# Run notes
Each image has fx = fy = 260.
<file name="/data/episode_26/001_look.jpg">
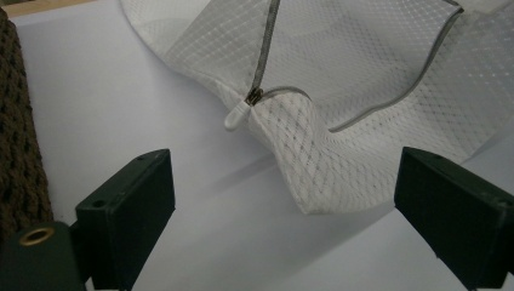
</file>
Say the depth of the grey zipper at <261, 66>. 15.5 centimeters
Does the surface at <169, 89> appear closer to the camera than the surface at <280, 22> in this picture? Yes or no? yes
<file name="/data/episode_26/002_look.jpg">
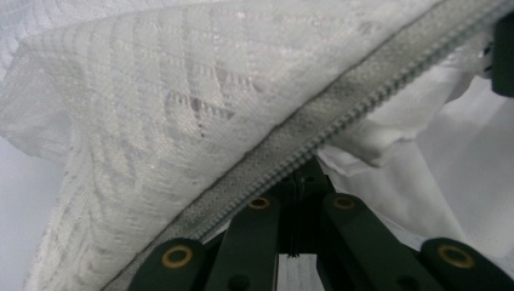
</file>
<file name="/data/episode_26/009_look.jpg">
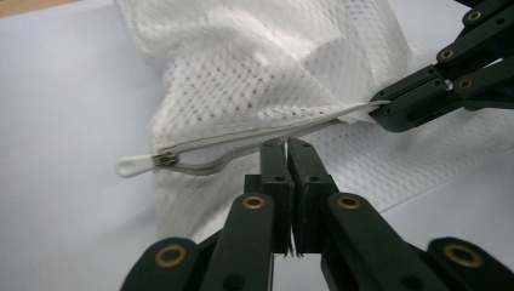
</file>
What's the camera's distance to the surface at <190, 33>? 14.5 centimeters
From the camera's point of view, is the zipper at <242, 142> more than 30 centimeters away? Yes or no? no
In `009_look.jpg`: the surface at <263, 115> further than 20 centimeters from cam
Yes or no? no
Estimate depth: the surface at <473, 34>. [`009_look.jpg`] 13.4 centimeters
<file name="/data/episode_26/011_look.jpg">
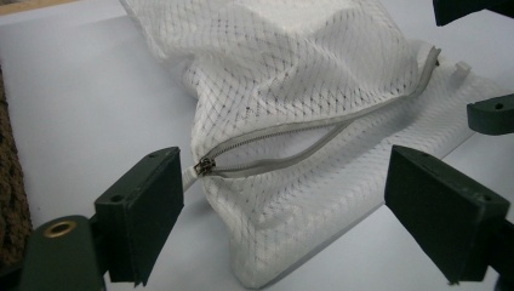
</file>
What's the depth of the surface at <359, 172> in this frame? 17.6 centimeters
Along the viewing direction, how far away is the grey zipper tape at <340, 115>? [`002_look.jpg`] 5.8 centimeters
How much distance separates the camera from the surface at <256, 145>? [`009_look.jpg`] 13.5 centimeters
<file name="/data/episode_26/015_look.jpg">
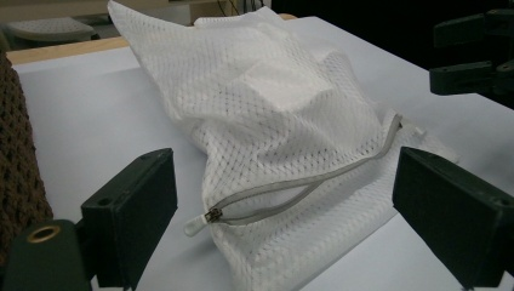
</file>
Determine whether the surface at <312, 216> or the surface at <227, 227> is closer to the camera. the surface at <227, 227>
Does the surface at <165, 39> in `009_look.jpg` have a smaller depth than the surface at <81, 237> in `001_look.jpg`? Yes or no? no
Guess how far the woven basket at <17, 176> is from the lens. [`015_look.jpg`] 16.9 centimeters
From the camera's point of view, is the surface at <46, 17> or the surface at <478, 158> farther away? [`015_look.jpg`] the surface at <46, 17>
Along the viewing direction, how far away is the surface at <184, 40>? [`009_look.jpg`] 14.4 centimeters
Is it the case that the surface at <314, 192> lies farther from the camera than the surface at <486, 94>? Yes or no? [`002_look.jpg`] no
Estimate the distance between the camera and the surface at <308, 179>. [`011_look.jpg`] 17.4 centimeters
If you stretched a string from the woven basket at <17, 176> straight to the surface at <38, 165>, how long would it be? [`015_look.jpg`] 7.1 centimeters
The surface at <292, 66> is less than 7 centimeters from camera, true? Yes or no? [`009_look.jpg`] no
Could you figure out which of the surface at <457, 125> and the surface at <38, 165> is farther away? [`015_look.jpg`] the surface at <457, 125>
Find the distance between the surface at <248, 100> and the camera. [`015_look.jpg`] 20.7 centimeters
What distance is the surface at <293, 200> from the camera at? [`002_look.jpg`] 7.9 centimeters
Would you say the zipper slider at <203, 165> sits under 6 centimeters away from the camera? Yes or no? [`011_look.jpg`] no
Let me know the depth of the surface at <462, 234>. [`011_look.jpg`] 6.6 centimeters
